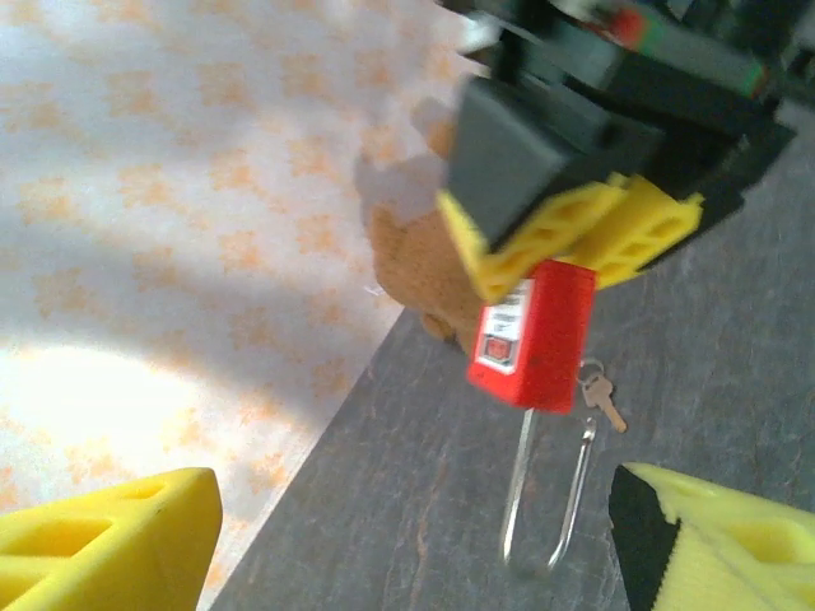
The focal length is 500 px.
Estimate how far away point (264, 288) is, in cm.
61.3
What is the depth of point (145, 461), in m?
0.579
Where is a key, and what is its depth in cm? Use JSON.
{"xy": [599, 388], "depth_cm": 36.8}
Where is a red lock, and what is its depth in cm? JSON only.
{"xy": [525, 363], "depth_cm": 14.8}
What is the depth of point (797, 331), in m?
0.288
